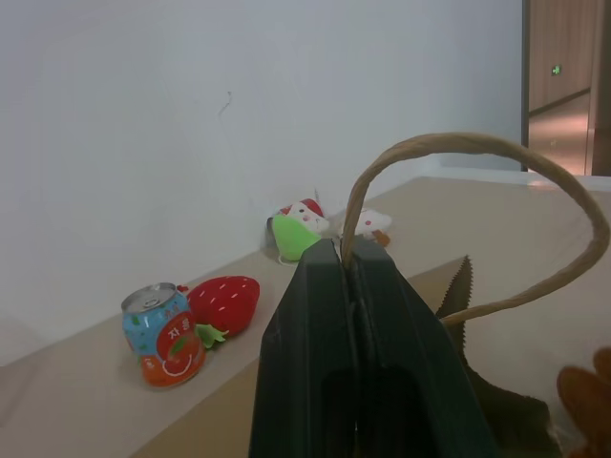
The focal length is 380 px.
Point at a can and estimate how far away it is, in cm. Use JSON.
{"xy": [158, 317], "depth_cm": 35.6}
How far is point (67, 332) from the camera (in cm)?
49.7
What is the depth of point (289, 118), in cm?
65.7
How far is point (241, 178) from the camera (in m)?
0.616
